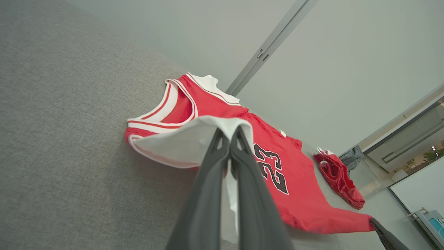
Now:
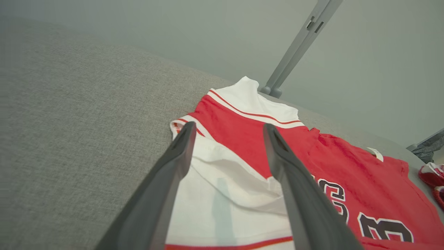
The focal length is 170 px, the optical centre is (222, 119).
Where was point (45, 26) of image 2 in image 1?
[80, 8]
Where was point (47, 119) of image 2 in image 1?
[99, 59]
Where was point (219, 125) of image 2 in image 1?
[191, 89]
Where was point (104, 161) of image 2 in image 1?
[132, 85]
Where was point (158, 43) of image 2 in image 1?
[144, 42]
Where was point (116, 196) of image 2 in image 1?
[139, 99]
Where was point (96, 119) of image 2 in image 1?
[125, 67]
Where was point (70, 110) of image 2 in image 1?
[111, 59]
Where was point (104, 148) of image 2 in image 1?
[131, 80]
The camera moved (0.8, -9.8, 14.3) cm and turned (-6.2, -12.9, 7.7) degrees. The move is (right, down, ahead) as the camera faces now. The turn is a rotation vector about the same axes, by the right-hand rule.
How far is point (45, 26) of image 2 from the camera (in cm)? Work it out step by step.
In image 1: (80, 8)
Lens distortion: too large to triangulate
Depth by eye ≈ 22.6 cm
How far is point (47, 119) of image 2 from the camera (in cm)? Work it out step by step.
In image 1: (99, 59)
Lens distortion: too large to triangulate
Depth by eye ≈ 13.4 cm
